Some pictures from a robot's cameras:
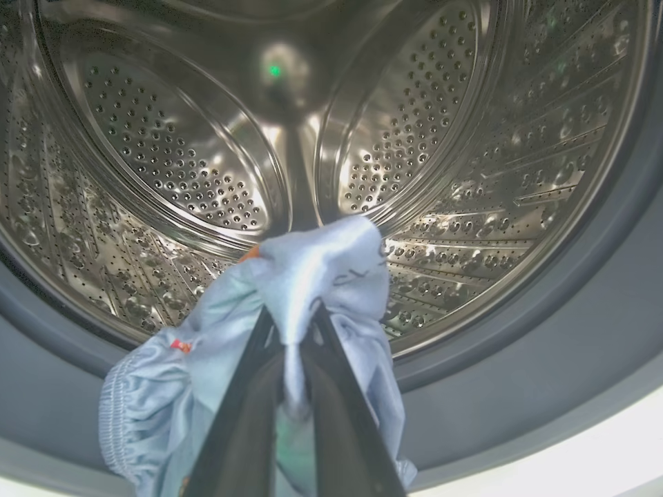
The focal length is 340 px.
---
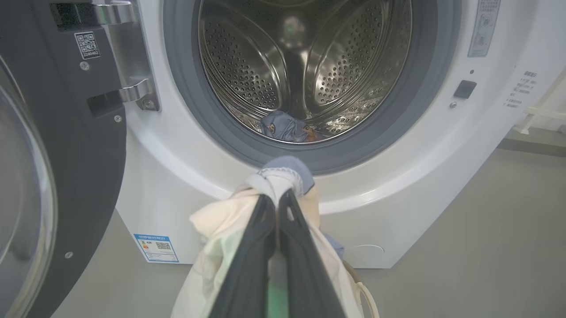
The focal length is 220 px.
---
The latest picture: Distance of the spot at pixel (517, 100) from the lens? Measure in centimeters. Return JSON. {"answer_cm": 27.9}
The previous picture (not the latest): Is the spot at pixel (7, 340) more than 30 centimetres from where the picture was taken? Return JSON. {"answer": false}
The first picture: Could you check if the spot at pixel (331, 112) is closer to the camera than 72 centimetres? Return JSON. {"answer": true}
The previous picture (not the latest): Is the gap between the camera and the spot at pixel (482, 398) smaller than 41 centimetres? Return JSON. {"answer": true}
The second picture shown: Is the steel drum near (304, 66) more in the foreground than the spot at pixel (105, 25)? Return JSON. {"answer": false}
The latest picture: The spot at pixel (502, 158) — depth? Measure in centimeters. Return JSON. {"answer_cm": 111.3}
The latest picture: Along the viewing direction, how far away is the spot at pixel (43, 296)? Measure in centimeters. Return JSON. {"answer_cm": 19.6}
